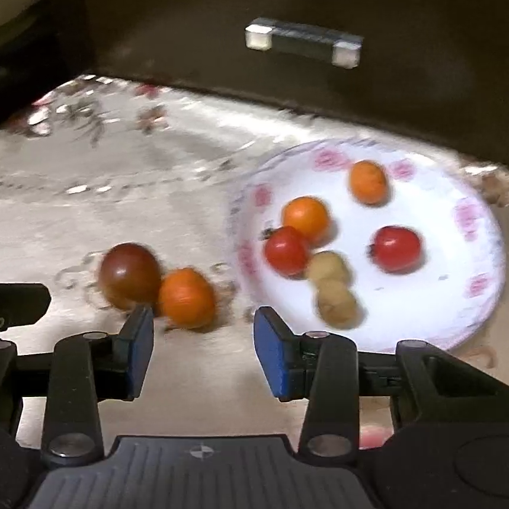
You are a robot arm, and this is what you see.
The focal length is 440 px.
Edge to edge, the orange at (187, 295) spans 3.3 cm.
The segment joining the orange at (187, 295) and the plate at (444, 301) has a length of 15.8 cm.
